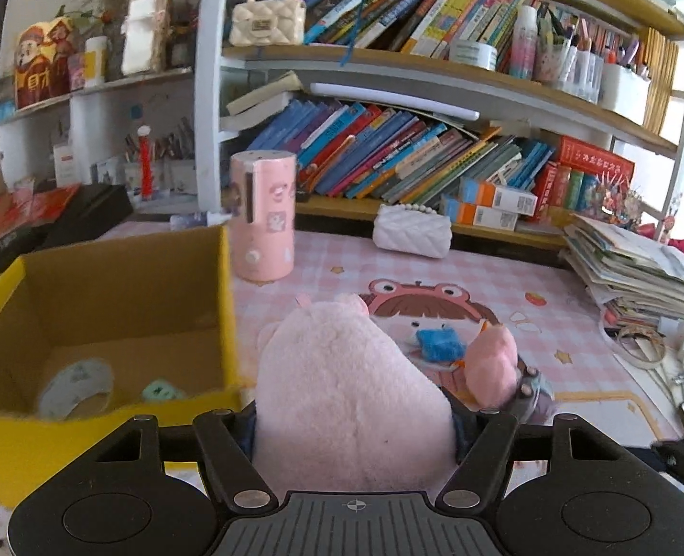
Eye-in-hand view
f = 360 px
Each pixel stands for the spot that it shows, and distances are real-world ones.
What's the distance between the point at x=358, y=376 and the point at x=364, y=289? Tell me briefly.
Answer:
My estimate is 35.8 centimeters.
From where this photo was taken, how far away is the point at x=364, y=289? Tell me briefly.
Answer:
The point at x=364, y=289 sits about 46.3 centimeters away.
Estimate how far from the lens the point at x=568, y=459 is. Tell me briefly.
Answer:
I'd say 6.1 centimeters.
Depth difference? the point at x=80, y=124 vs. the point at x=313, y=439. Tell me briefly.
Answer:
Around 53.5 centimeters, I think.
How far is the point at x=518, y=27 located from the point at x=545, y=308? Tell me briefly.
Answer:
Just about 49.2 centimeters.
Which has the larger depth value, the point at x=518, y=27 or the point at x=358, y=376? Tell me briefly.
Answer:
Probably the point at x=518, y=27.
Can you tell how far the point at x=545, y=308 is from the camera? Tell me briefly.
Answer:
Depth: 46.0 centimeters.
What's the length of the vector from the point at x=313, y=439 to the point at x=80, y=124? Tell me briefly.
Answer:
approx 92.5 centimeters
